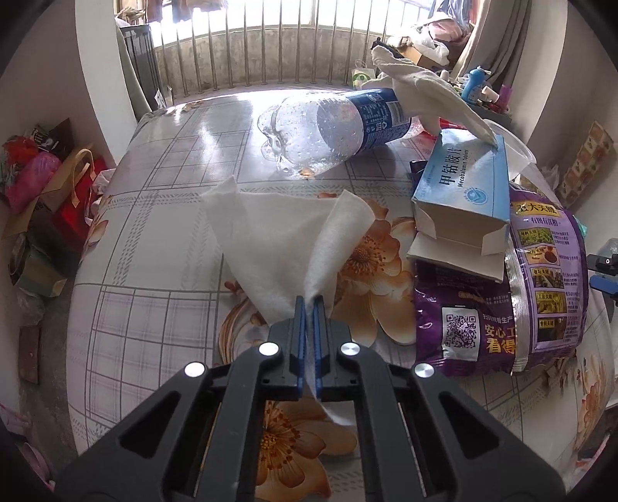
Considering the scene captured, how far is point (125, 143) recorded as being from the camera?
768mm

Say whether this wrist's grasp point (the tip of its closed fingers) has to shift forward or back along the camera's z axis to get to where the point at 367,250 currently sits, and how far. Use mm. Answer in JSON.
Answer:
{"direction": "forward", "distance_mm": 27}

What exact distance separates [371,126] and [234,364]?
7.54 inches

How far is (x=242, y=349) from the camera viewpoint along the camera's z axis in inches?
4.59

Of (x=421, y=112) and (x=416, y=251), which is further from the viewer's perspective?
(x=421, y=112)

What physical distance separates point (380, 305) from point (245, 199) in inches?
4.09

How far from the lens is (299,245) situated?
0.430ft

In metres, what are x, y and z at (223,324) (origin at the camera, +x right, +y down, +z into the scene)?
(-0.050, 0.045, 0.124)

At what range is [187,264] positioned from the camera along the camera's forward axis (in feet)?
0.472

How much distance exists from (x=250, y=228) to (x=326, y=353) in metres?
0.085

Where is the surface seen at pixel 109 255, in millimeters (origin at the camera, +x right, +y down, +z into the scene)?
(-162, 8, 139)

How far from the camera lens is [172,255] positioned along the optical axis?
0.481 feet

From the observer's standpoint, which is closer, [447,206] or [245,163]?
[447,206]

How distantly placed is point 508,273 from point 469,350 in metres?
0.061

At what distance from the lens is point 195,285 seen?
0.446 feet

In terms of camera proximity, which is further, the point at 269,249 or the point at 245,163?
the point at 245,163

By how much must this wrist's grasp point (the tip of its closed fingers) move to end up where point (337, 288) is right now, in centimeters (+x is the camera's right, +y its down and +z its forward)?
(1.6, -0.9, 1.0)

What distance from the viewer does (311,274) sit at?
0.395 feet

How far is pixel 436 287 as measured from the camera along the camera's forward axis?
131mm

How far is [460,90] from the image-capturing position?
76.1 centimetres

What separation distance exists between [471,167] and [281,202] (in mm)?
144

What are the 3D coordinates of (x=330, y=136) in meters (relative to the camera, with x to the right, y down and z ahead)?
(0.014, -0.080, 0.161)

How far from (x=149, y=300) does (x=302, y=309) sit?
0.103 m

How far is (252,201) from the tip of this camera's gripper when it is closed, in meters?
0.071

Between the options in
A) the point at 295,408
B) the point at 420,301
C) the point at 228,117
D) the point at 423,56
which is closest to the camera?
the point at 295,408

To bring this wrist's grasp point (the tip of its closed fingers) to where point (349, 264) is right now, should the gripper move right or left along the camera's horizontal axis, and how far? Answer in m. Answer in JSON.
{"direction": "right", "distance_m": 0.025}

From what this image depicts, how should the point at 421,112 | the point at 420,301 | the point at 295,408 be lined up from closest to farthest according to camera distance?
the point at 295,408
the point at 420,301
the point at 421,112
